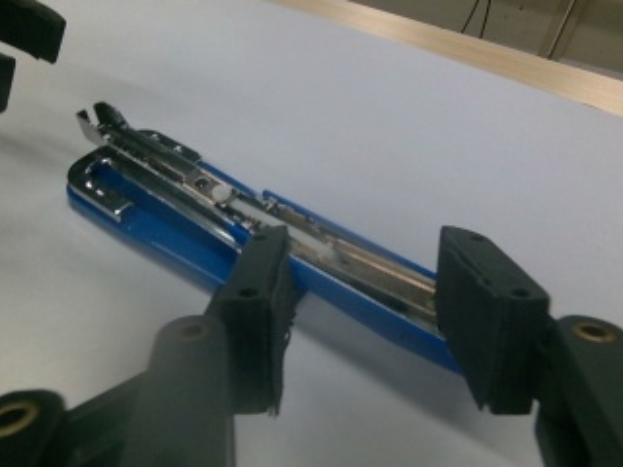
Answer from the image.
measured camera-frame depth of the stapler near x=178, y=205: 183 millimetres
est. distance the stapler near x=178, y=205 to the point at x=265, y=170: 64 millimetres
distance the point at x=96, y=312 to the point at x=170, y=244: 40 millimetres
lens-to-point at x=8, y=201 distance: 216 millimetres
